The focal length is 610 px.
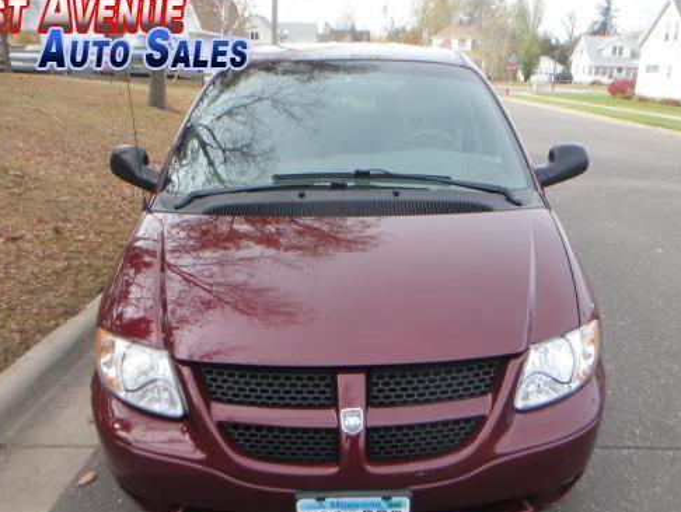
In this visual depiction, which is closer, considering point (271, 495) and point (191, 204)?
point (271, 495)

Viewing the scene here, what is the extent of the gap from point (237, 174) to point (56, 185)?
184 inches

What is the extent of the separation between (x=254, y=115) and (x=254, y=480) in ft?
6.24

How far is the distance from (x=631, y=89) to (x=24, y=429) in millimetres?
48121

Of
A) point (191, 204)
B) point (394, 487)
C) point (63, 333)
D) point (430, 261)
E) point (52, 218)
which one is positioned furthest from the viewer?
point (52, 218)

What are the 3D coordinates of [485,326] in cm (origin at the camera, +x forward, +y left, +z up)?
(187, -45, -22)

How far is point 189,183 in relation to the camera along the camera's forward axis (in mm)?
2804

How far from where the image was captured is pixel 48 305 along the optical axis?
13.1ft

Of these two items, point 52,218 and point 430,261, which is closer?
point 430,261

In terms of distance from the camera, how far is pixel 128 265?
7.58 ft

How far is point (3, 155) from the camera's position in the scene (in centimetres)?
735

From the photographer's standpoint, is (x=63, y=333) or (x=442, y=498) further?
(x=63, y=333)

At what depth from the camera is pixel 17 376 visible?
312 centimetres

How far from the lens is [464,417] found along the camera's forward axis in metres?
1.77

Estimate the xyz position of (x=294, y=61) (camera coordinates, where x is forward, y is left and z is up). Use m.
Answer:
(3.51, 0.25, 1.09)

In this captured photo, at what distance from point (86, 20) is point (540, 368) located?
8.98 m

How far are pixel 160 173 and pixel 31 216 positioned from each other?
10.4ft

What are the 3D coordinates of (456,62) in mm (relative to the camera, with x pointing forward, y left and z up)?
(3575, -675, 1122)

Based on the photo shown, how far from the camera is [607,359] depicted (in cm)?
349

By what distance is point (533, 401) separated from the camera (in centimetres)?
183

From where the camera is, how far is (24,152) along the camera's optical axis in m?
7.79

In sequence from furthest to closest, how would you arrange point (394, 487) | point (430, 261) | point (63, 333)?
point (63, 333), point (430, 261), point (394, 487)

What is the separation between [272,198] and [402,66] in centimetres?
129
